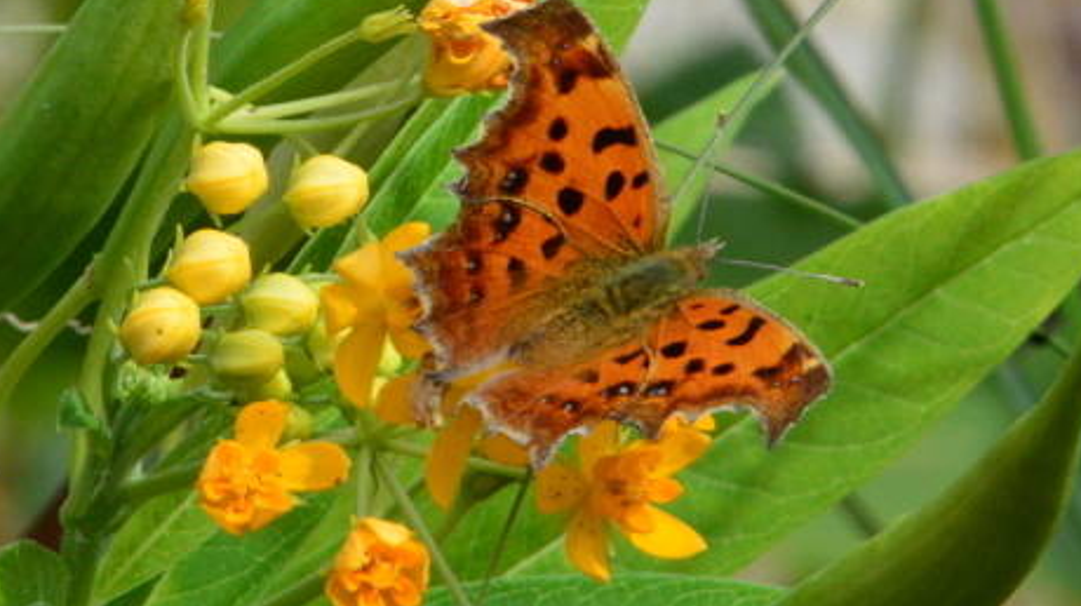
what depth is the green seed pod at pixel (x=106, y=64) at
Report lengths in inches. 9.6 in
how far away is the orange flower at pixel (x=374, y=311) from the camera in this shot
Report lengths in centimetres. 24.2 cm
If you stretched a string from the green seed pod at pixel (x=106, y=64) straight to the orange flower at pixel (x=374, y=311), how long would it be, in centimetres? 3.4 cm
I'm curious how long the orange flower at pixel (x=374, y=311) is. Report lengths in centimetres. 1.7 cm
